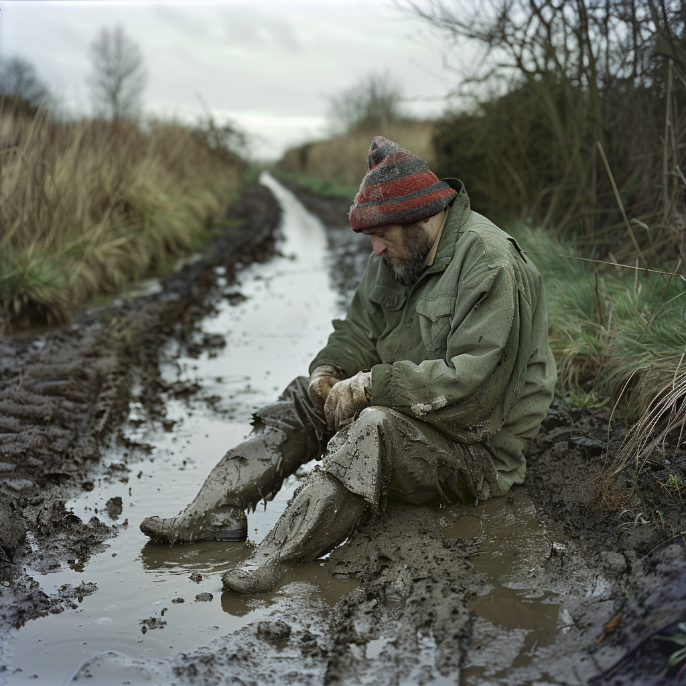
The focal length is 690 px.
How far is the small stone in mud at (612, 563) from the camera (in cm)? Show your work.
Edge pixels: (602, 562), (626, 562)
Actual size ≈ 8.3 cm
Apparent size = 626 - 602 = 24 px
Depth = focal length × actual size / apparent size = 690 × 8.3 / 24 = 238.6 cm
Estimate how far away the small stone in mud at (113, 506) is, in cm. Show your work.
Edge pixels: (113, 497), (113, 520)
Actual size ≈ 10.8 cm
Apparent size = 520 - 497 = 23 px
Depth = focal length × actual size / apparent size = 690 × 10.8 / 23 = 324.0 cm
